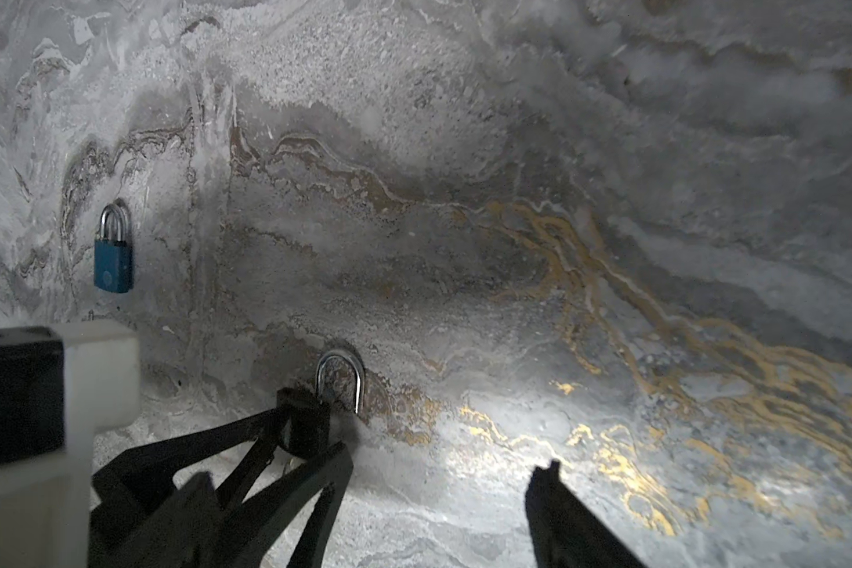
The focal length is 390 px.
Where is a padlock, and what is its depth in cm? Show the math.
Position in the image: (110, 246)
Endpoints: (113, 204), (113, 292)
Size in pixels = 292 - 204 = 88 px
Actual size ≈ 6.6 cm
Depth = focal length * actual size / size in pixels = 390 * 6.6 / 88 = 29.2 cm
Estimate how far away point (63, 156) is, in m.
0.355
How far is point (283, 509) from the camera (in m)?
0.146
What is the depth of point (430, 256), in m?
0.171
